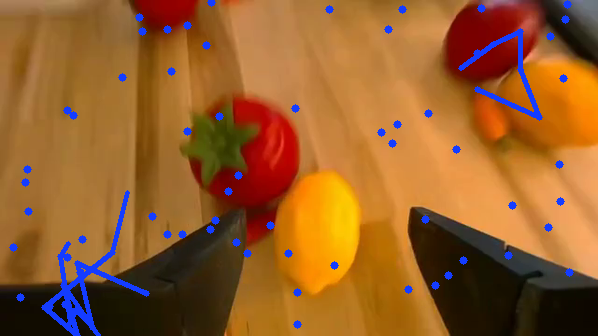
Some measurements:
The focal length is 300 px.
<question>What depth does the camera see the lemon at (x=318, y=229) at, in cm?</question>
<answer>15.7 cm</answer>
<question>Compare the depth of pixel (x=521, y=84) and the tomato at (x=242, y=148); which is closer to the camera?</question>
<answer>the tomato at (x=242, y=148)</answer>
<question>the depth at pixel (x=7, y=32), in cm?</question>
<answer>27.3 cm</answer>
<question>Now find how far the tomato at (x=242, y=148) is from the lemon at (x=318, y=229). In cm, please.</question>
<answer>5.8 cm</answer>
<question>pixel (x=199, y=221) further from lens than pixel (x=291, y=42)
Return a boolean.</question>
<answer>false</answer>
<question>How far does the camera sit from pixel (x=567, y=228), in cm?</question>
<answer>21.3 cm</answer>
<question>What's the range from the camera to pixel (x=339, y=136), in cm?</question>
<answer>24.0 cm</answer>
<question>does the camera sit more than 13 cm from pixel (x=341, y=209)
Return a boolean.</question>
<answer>true</answer>
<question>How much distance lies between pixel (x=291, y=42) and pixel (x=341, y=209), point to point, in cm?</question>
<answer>19.0 cm</answer>
